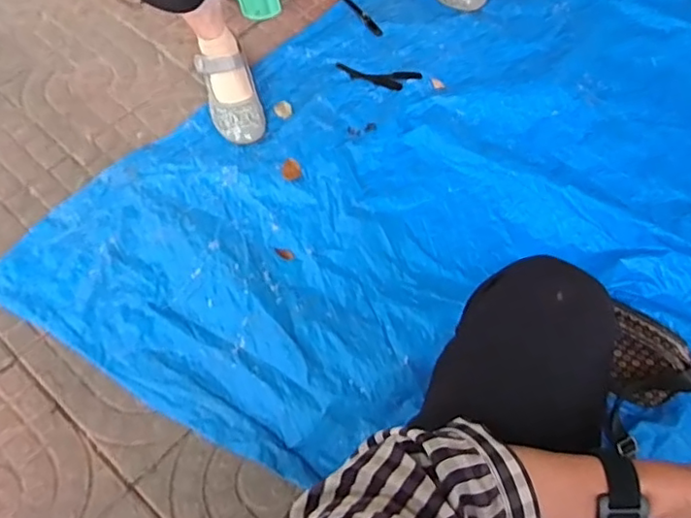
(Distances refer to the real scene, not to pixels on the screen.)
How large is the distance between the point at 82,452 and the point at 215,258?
30.7cm

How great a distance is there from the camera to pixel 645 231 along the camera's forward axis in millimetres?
907

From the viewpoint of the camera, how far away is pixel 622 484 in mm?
388

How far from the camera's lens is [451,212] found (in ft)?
3.28

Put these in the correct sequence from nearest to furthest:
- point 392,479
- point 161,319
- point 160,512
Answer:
1. point 392,479
2. point 160,512
3. point 161,319

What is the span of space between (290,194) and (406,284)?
0.24 metres

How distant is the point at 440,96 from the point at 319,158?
255 millimetres

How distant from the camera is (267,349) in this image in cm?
89.0

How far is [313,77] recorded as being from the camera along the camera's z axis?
1095 mm

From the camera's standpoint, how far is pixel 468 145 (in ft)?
3.34

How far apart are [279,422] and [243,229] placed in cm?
30.7

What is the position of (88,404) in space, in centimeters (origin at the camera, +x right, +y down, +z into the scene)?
(-33.9, 19.4, 87.9)

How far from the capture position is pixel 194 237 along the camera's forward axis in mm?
969

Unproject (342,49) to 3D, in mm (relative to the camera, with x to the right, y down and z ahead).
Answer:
(-3, -394, 1116)

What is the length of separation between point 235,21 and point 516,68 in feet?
1.78

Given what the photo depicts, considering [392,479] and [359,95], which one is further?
[359,95]

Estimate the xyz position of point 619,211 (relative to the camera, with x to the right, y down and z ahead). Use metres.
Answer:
(0.453, -0.078, 0.932)

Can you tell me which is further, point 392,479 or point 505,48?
point 505,48

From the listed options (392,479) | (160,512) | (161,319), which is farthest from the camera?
(161,319)

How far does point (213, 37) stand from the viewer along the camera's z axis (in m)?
0.98

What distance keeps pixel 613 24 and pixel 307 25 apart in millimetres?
615

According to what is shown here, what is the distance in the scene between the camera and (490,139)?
1.04m

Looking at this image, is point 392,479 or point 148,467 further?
point 148,467
